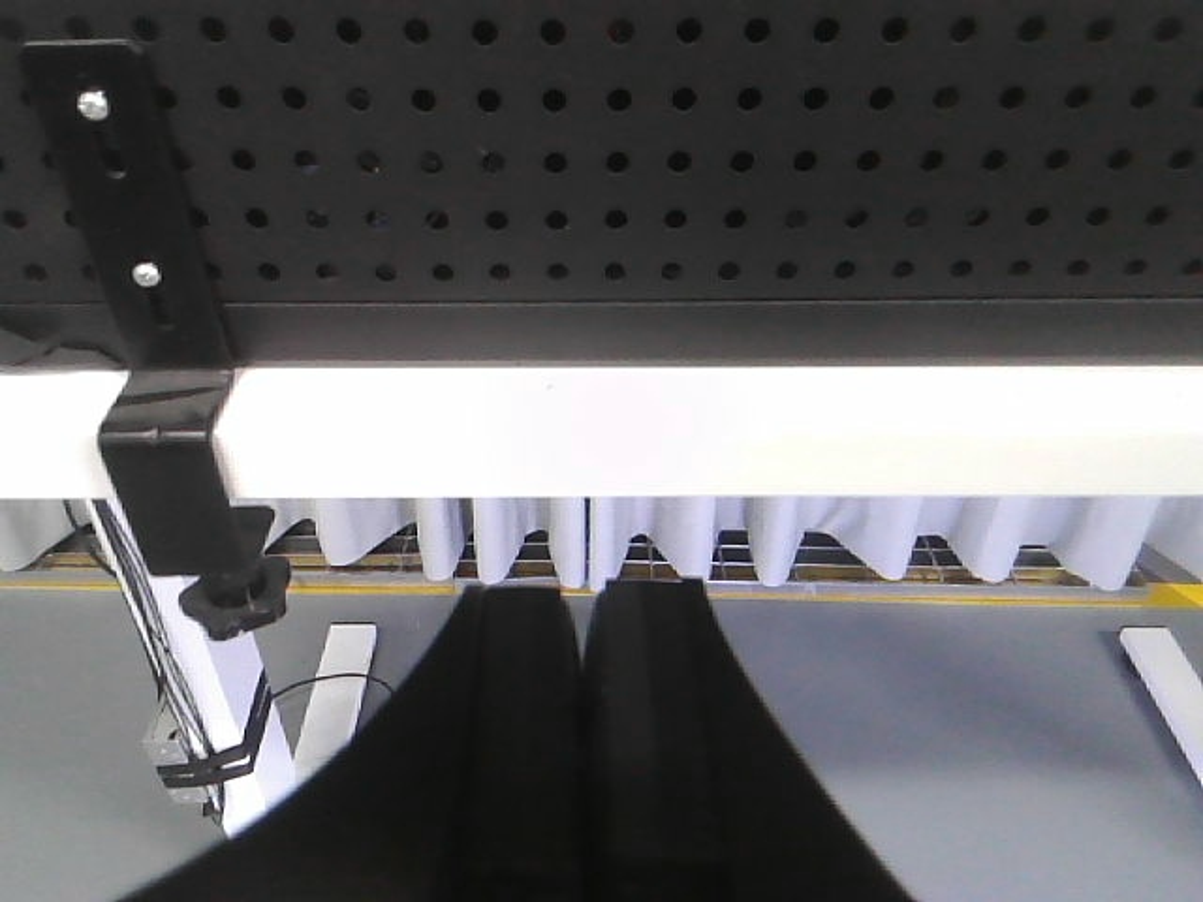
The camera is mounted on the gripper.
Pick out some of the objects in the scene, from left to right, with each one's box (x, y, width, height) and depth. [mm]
- white rectangular bar: [0, 366, 1203, 132], 272 mm
- black perforated metal panel: [0, 0, 1203, 306], 242 mm
- white curtain: [0, 496, 1203, 94], 1298 mm
- black metal bracket: [23, 41, 266, 598], 231 mm
- white rectangular bar: [90, 509, 205, 327], 759 mm
- black metal bracket: [156, 673, 117, 116], 803 mm
- white rectangular bar: [293, 624, 85, 158], 1160 mm
- white rectangular bar: [1120, 628, 83, 156], 1204 mm

